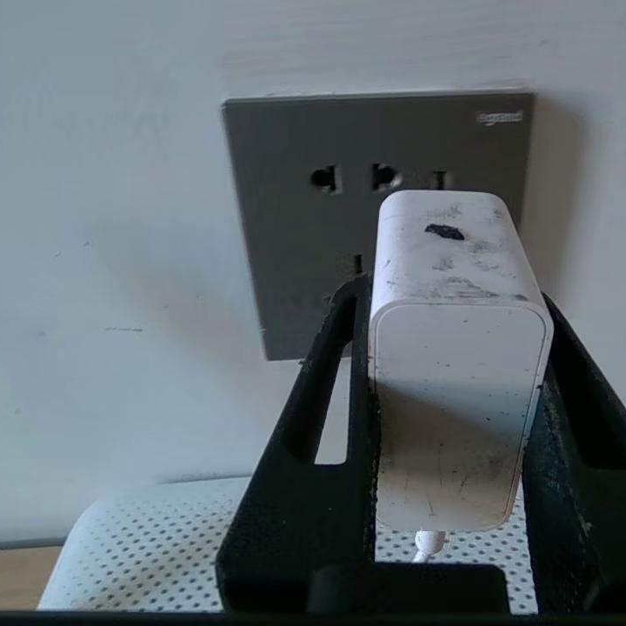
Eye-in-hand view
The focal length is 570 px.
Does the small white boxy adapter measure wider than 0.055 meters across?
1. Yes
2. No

2

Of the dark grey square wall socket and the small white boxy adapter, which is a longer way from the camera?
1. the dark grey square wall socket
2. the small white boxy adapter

1

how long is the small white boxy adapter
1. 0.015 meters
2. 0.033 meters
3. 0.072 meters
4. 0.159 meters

3

